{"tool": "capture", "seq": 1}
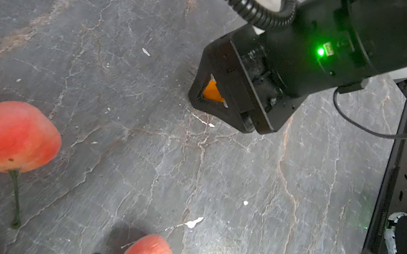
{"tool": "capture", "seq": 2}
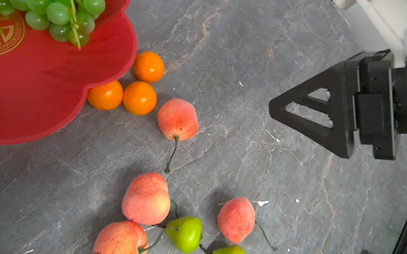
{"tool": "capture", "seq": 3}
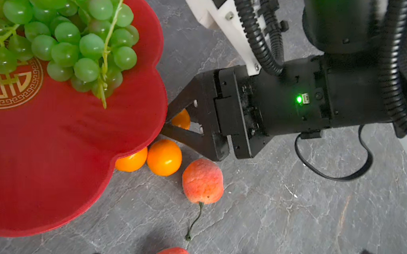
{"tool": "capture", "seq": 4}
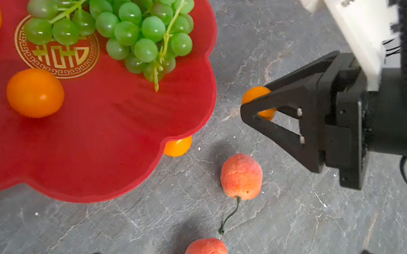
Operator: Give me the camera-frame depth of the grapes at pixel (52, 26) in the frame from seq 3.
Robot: around 24.1 centimeters
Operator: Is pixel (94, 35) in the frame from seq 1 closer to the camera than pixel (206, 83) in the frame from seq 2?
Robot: yep
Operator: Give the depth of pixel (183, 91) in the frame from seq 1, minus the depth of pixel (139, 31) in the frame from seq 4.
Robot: 3.4 centimeters
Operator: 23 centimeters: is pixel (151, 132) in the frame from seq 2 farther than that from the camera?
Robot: yep
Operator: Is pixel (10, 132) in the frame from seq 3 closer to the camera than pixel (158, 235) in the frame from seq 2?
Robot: yep
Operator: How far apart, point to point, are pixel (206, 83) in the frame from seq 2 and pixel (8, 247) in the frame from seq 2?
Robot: around 23.8 centimeters
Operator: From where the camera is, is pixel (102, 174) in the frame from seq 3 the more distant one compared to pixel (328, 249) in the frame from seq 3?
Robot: nope
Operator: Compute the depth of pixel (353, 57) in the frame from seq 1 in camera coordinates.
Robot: around 13.5 centimeters
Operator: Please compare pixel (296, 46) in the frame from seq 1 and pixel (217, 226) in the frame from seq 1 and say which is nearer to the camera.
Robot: pixel (296, 46) in the frame from seq 1
